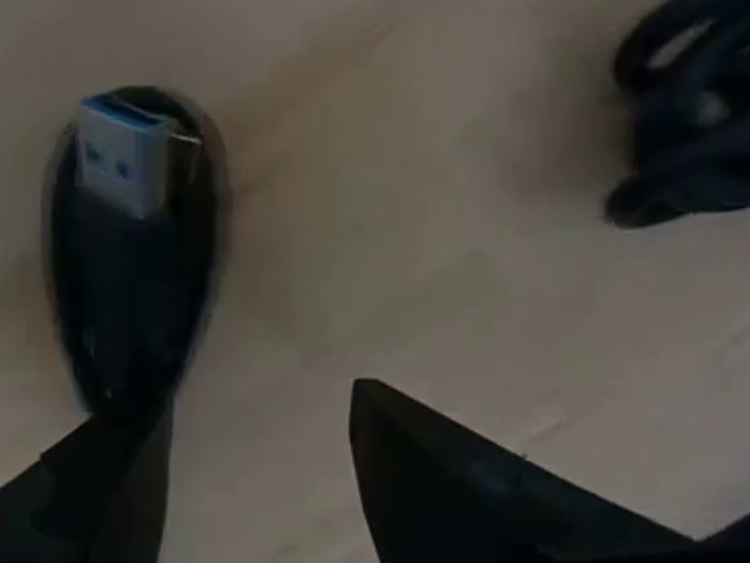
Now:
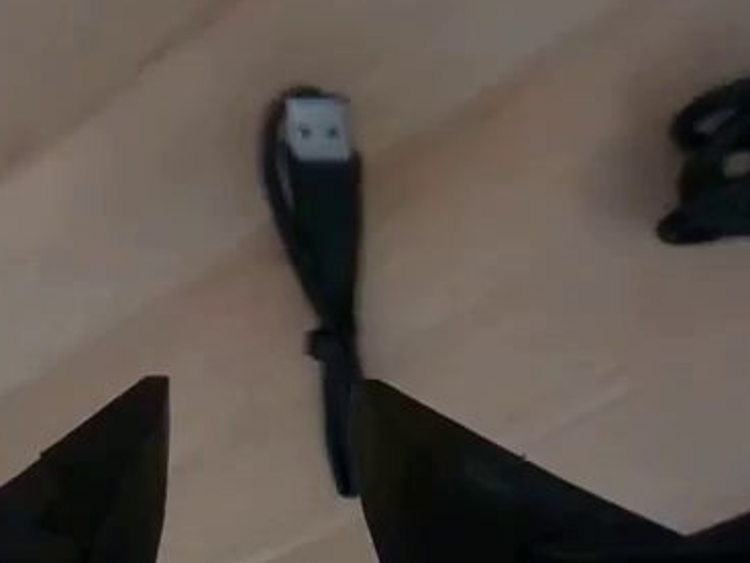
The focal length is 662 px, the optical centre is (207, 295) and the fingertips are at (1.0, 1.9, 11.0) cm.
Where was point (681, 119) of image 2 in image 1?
[625, 51]
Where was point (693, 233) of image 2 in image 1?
[654, 211]
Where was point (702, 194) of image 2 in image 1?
[661, 156]
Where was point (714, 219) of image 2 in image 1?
[680, 189]
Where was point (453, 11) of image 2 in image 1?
out of view
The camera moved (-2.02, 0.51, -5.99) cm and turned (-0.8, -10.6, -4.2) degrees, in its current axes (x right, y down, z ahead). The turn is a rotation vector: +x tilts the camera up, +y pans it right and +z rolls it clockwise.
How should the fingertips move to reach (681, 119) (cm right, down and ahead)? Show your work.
In image 1: (625, 51)
Lens distortion: small
With the camera's turn undone = (625, 51) rotated by (0.8, 10.6, 4.2) degrees = (846, 42)
Shift in x = 846 - 681 = 165 px
Pixels from centre = 846 - 207 = 639 px
Depth = (focal length * move right - pixels from centre * move ahead) / shift = (662 * (-2.02) - 639 * (-5.99)) / 165 = (-1337.24 - (-3827.61)) / 165 = 2490.37 / 165 = 15.1 cm
Right of the camera ~ 11.0 cm
Down from the camera ~ -4.1 cm
From the fingertips = (right, down, depth) - fingertips = (11.0, -4.1, 15.1) - (1.0, 1.9, 11.0) = (10.0, -6.0, 4.1) cm
Would the fingertips close on that exact spot? no
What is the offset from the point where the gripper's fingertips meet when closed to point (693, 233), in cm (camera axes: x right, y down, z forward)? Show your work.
In image 1: (654, 211)
Lens distortion: small
With the camera's turn undone = (654, 211) rotated by (0.8, 10.6, 4.2) degrees = (868, 230)
Shift in x = 868 - 693 = 175 px
Pixels from centre = 868 - 207 = 661 px
Depth = (focal length * move right - pixels from centre * move ahead) / shift = (662 * (-2.02) - 661 * (-5.99)) / 175 = (-1337.24 - (-3959.39)) / 175 = 2622.15 / 175 = 15.0 cm
Right of the camera ~ 11.2 cm
Down from the camera ~ -1.4 cm
From the fingertips = (right, down, depth) - fingertips = (11.2, -1.4, 15.0) - (1.0, 1.9, 11.0) = (10.2, -3.3, 4.0) cm
Would the fingertips close on that exact spot? no
